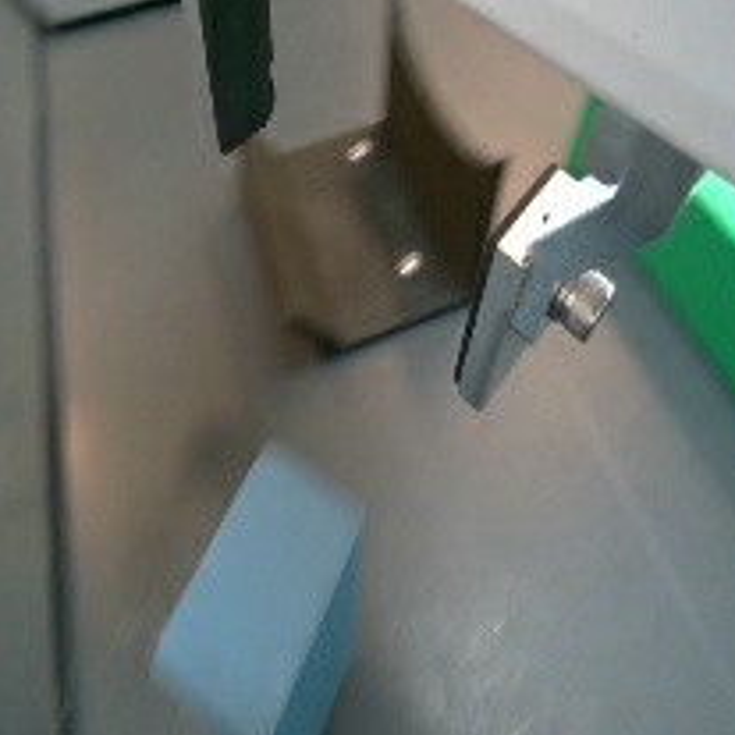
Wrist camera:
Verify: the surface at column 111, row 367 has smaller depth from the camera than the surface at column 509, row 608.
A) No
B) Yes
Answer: A) No
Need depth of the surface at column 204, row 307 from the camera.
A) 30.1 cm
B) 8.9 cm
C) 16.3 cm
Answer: A) 30.1 cm
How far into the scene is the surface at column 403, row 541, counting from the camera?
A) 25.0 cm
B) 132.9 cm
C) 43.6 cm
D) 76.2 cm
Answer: A) 25.0 cm
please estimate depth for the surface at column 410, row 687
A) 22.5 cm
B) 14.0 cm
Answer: A) 22.5 cm
